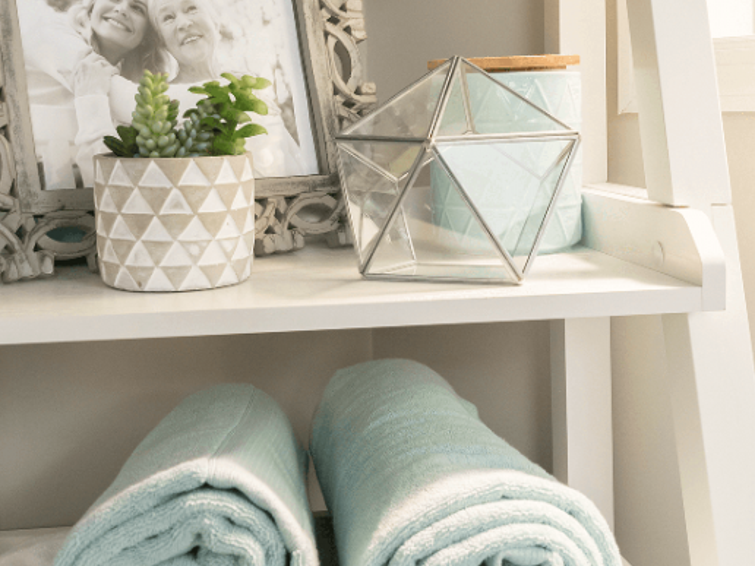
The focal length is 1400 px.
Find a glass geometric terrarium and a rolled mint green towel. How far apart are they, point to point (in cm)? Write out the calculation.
Glass geometric terrarium: pixel (452, 177), depth ≈ 89.4 cm
Rolled mint green towel: pixel (452, 544), depth ≈ 78.5 cm
Offset in the image plane ≈ 21.1 cm
Depth offset = 89.4 − 78.5 = 10.9 cm
Total distance = √(offset in the image plane² + depth offset²) = √(21.1² + 10.9²) = 23.7 cm
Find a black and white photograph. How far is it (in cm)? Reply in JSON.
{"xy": [154, 34], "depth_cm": 105.2}
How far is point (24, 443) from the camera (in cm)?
120.0
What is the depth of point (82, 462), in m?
1.211
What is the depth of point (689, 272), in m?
0.868
